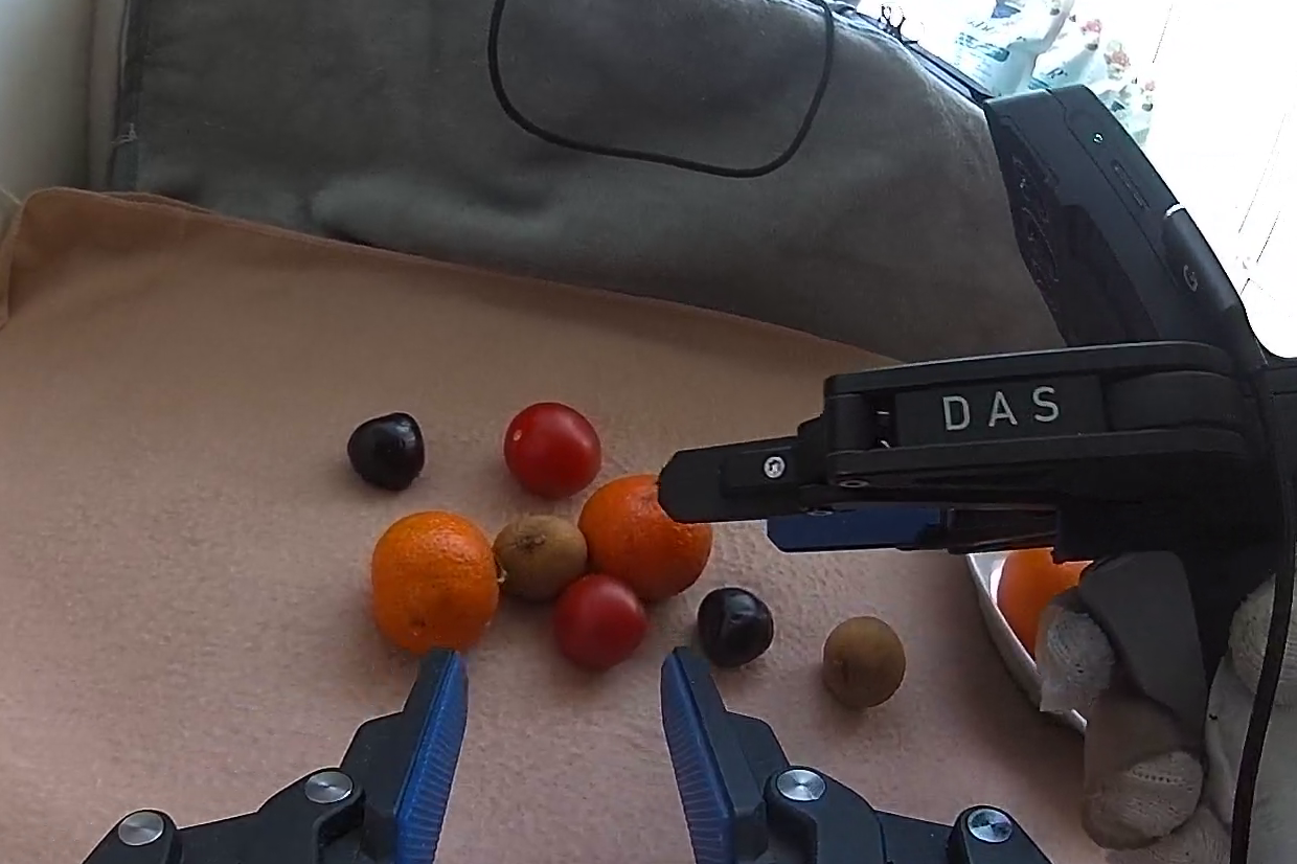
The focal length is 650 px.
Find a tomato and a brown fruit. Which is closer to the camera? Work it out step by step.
Tomato: at (551, 448), depth ≈ 20.9 cm
Brown fruit: at (539, 551), depth ≈ 17.9 cm
Depths: 17.9 < 20.9
Answer: brown fruit
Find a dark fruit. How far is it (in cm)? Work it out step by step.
Position in the image: (736, 627)
Opposite edges: (735, 587), (735, 666)
Span in the image = 666 - 587 = 79 px
Real span ≈ 2.4 cm
Depth = focal length * real span / span in the image = 650 * 2.4 / 79 = 19.7 cm
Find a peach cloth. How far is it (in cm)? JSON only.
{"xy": [86, 594], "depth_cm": 14.0}
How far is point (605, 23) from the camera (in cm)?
22.1
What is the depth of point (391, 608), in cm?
15.1
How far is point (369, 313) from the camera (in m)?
0.268
